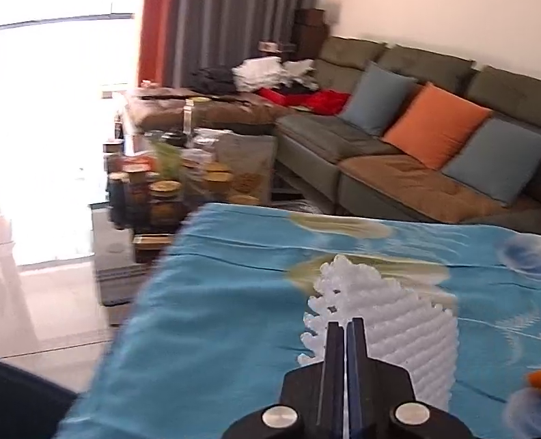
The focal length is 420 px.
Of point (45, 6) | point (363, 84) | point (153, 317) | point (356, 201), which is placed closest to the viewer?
point (153, 317)

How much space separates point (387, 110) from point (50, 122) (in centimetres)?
288.3

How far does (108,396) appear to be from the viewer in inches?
9.31

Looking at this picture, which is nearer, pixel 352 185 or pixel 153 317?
pixel 153 317

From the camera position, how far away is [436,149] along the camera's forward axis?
69.80 inches

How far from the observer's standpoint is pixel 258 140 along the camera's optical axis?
3.887 feet

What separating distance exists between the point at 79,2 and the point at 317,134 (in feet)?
9.13

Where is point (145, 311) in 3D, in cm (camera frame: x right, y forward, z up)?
(-10.1, 31.8, -7.2)

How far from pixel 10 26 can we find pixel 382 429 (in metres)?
4.24

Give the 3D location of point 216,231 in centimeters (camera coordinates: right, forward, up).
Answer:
(-5.7, 43.7, -1.2)

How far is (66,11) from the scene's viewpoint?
10.425 feet

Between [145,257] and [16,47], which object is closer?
[145,257]

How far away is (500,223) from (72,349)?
147.8 centimetres

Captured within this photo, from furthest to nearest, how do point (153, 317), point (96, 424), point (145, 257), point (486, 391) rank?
point (145, 257)
point (153, 317)
point (486, 391)
point (96, 424)

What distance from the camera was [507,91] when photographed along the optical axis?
1.67m

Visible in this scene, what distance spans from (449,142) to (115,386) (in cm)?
179.8

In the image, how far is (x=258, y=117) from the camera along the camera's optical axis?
2.39 m

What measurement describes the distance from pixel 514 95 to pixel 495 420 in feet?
6.06

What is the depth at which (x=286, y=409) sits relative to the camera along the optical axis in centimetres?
7.7

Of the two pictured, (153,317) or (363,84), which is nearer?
(153,317)

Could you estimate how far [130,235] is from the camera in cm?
109.8

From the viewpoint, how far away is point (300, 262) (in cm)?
39.5

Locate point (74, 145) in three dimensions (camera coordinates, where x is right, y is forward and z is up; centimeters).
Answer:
(-156.0, 300.5, 57.0)
